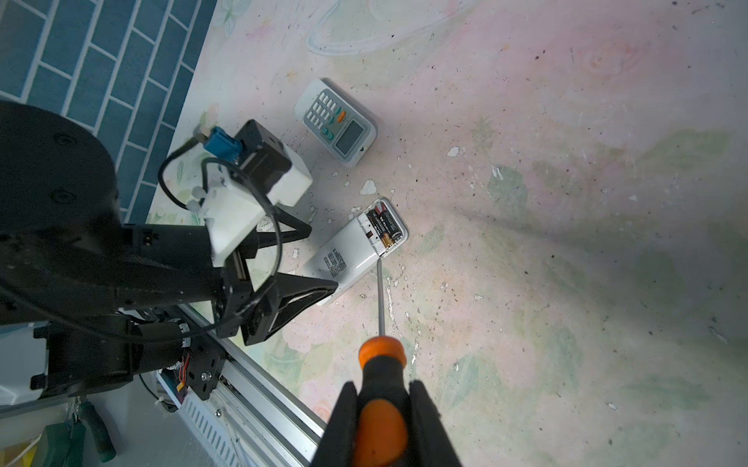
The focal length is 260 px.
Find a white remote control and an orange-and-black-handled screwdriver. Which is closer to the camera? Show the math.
White remote control: at (333, 120), depth ~ 32.6 cm
Orange-and-black-handled screwdriver: at (385, 429), depth ~ 6.5 cm
Comparison: 6.5 < 32.6
Closer to the camera: orange-and-black-handled screwdriver
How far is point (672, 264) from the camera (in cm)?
18.9
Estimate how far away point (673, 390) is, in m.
0.180
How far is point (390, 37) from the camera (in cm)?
32.6
